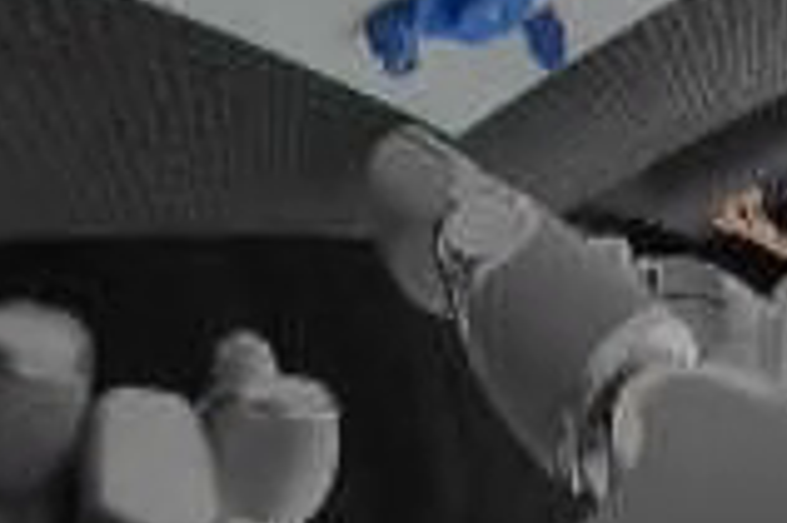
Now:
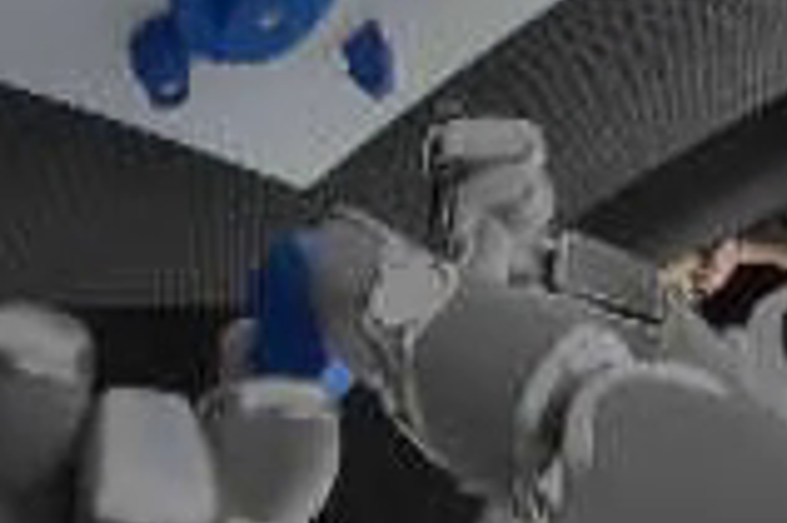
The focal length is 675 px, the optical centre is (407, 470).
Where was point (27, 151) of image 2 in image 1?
[248, 102]
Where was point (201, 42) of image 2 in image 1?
[435, 27]
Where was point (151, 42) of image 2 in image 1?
[388, 22]
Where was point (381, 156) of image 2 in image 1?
[525, 111]
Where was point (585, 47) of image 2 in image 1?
[706, 22]
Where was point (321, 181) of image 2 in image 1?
[471, 131]
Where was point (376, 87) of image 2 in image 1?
[550, 58]
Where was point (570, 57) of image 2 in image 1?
[693, 30]
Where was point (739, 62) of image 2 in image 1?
out of view
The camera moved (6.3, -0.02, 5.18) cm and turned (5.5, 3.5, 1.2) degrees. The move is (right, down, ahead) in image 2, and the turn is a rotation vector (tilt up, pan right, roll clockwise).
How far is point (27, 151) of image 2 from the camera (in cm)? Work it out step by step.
Same point in image 1: (248, 102)
Lens distortion: too large to triangulate
Estimated depth ≈ 23.7 cm
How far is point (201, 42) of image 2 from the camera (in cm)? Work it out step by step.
Same point in image 1: (435, 27)
Lens distortion: too large to triangulate
Estimated depth ≈ 20.7 cm
